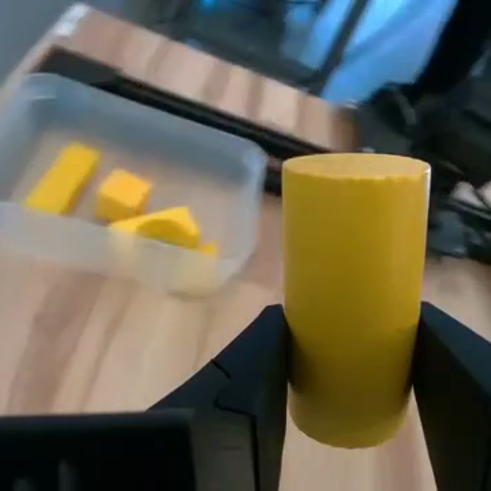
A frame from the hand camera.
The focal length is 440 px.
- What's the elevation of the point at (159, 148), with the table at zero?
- 0.028 metres
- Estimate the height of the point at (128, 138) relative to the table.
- 0.029 metres
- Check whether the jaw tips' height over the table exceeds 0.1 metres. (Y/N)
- Y
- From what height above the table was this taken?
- 0.308 metres
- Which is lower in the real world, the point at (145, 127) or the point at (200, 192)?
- the point at (200, 192)
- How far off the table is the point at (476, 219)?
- 0.017 metres
